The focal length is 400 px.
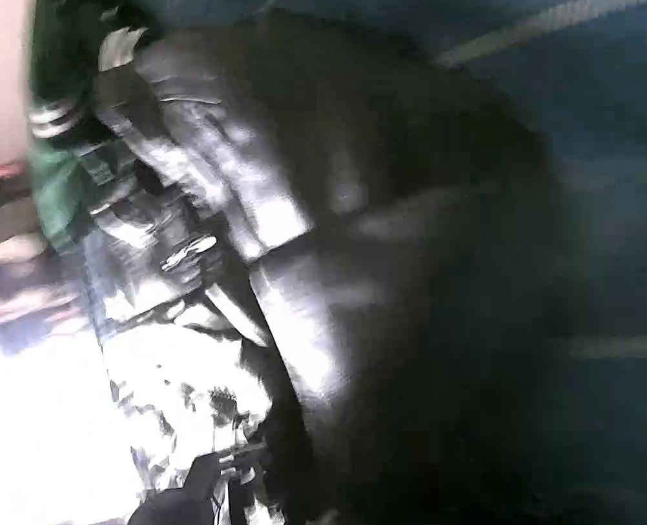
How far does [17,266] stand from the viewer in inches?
60.26

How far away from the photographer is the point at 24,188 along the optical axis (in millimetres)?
1625

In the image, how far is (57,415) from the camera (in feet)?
5.72

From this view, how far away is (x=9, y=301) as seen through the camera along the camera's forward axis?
1481mm

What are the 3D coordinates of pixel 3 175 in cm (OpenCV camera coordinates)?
(-164.6, -53.1, 153.1)

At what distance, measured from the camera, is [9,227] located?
147.8 centimetres

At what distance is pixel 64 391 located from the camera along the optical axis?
177.7 centimetres

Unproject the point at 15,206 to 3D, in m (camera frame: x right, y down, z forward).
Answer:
(-1.499, -0.344, 1.503)

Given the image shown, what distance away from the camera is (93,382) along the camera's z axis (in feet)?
6.16

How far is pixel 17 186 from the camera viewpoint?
5.223 ft

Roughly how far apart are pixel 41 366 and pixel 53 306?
0.37 metres

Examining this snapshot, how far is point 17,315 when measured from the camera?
1.53 metres

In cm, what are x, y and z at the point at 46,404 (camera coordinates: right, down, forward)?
(-156.3, 73.5, 170.8)
